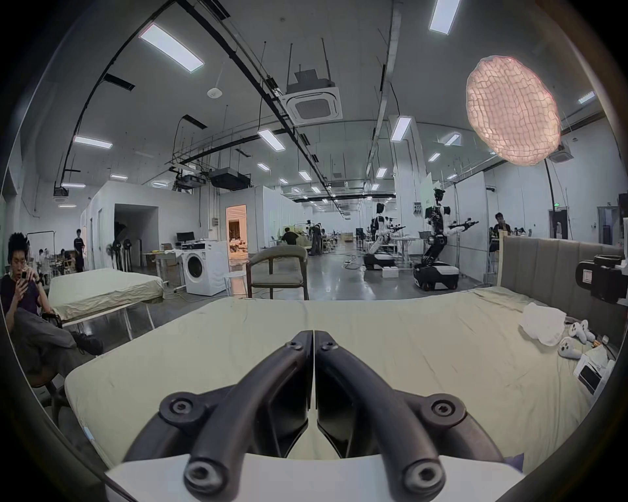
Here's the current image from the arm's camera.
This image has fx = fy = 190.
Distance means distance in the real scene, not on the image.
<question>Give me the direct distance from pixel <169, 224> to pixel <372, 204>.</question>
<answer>8.4 meters</answer>
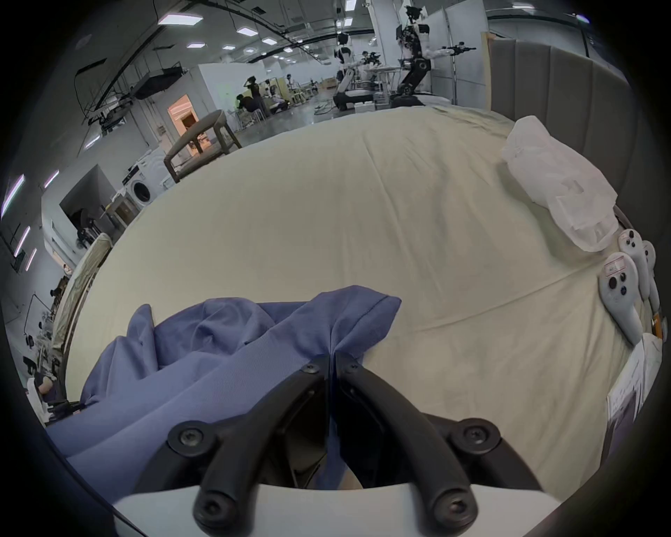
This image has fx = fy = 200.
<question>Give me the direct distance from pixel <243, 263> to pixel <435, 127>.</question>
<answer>0.5 meters</answer>
